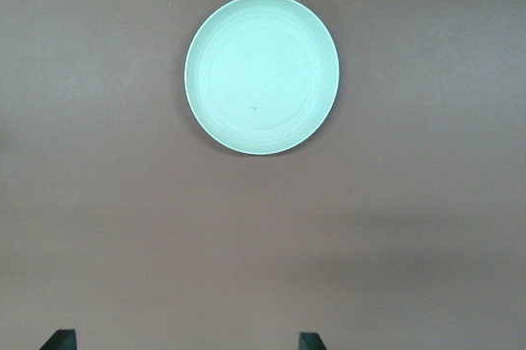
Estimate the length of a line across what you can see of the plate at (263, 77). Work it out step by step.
True span ≈ 22.8 cm
Opposite edges: (184, 74), (339, 74)
Span in pixels = 339 − 184 = 155 px
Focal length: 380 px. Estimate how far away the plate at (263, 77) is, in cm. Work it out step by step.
Depth = focal length × true span / span in pixels = 380 × 22.8 / 155 = 55.9 cm
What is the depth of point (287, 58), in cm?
56.3
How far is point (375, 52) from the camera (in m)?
0.56
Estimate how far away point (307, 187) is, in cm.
61.0
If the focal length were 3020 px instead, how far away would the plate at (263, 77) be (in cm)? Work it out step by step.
Depth = focal length × true span / span in pixels = 3020 × 22.8 / 155 = 444.2 cm
